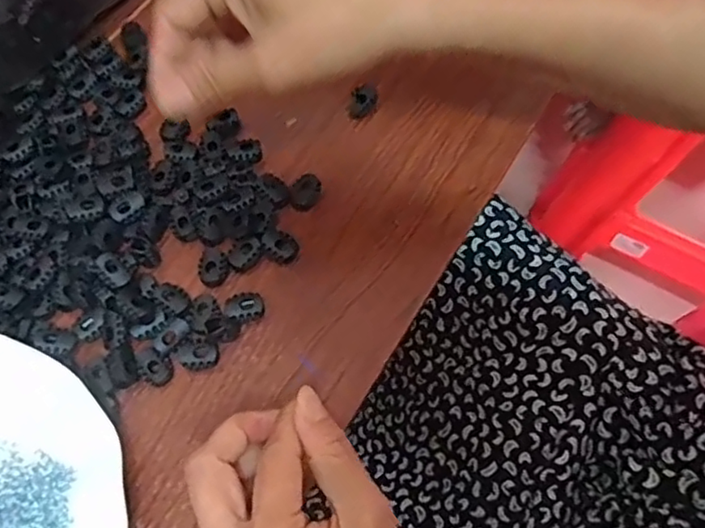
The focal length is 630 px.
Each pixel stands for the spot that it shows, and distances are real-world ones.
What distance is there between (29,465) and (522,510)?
1.071 feet

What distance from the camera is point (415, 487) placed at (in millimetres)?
513

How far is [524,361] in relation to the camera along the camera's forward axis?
49.7 centimetres

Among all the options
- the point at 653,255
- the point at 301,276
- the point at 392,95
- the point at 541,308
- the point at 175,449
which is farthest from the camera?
the point at 653,255

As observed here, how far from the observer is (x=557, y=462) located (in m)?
0.45

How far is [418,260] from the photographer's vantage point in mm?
382

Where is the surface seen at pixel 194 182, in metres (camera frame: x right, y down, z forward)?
(-0.099, -0.051, 0.388)

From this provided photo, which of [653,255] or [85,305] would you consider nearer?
[85,305]

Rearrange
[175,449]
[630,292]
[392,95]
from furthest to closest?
[630,292]
[392,95]
[175,449]

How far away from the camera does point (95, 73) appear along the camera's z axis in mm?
418

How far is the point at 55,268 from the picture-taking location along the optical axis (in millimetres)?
352

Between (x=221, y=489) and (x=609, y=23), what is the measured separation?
0.27m

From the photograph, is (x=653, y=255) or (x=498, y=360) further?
(x=653, y=255)

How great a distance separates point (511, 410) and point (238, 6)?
0.35 metres

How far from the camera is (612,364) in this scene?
479 mm

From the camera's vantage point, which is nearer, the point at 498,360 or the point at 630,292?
the point at 498,360

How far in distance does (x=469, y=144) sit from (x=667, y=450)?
0.24 meters

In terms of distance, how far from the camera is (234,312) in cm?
35.4

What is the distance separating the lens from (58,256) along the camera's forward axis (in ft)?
1.20

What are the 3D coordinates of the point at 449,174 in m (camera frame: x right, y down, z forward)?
(0.060, -0.056, 0.401)

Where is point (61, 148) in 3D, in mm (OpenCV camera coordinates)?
(-188, -75, 393)

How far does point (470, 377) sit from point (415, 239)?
178mm

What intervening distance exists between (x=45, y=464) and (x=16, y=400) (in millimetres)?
39
